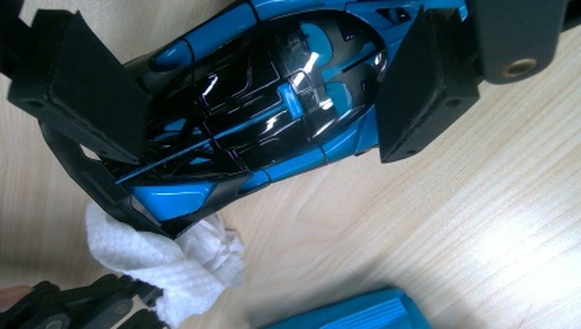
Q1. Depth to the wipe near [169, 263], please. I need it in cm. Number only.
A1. 12.2

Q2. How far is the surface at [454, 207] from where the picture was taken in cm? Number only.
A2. 15.1

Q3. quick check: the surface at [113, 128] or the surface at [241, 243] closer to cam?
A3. surface at [113, 128]

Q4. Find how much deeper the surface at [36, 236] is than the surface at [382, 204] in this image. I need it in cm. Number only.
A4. 2.7

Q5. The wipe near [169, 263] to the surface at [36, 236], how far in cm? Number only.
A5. 12.0

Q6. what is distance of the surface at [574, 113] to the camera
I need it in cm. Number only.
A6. 12.3

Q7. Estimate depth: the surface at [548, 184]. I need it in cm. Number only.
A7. 14.1

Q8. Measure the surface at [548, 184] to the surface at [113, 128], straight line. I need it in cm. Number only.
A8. 18.2

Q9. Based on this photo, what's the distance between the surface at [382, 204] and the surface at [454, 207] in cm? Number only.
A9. 3.6

